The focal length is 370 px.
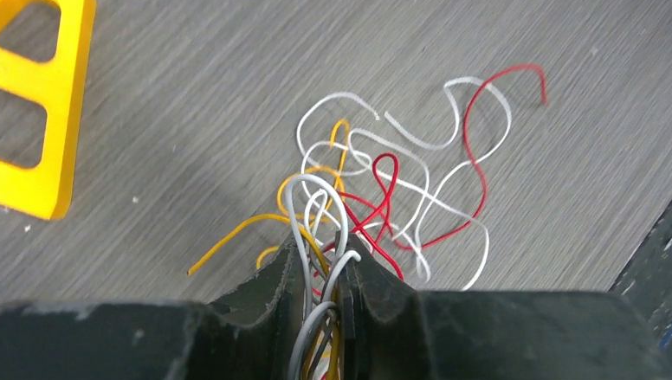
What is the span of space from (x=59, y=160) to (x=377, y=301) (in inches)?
7.51

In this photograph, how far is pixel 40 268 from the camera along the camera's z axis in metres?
0.199

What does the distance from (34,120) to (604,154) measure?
37.6cm

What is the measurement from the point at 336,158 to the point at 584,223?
0.634 feet

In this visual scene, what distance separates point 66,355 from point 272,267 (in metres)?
0.072

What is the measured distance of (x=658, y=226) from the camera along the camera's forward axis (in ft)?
0.952

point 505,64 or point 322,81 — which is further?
point 505,64

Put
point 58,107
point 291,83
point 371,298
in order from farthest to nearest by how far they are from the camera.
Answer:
point 291,83, point 58,107, point 371,298

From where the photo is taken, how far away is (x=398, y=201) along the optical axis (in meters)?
0.244

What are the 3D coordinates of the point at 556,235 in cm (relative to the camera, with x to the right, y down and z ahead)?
(15.9, 3.3, 27.0)

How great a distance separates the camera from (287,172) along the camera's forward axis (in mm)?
230

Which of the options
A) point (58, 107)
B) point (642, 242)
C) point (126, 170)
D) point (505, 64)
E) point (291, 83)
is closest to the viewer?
point (58, 107)

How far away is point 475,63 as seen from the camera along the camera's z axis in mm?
260

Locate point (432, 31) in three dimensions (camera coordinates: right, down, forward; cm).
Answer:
(6.5, -10.7, 25.3)

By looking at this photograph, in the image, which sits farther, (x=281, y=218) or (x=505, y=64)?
(x=505, y=64)

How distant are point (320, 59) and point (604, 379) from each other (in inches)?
9.06

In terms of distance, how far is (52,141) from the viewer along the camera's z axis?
0.188 metres

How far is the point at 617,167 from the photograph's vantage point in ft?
0.931

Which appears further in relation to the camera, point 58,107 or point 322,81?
point 322,81

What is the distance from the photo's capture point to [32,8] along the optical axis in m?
0.201

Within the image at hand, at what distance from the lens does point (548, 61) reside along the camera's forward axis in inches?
10.74

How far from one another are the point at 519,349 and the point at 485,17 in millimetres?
282

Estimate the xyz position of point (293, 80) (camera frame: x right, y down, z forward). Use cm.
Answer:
(-2.7, -6.7, 23.2)
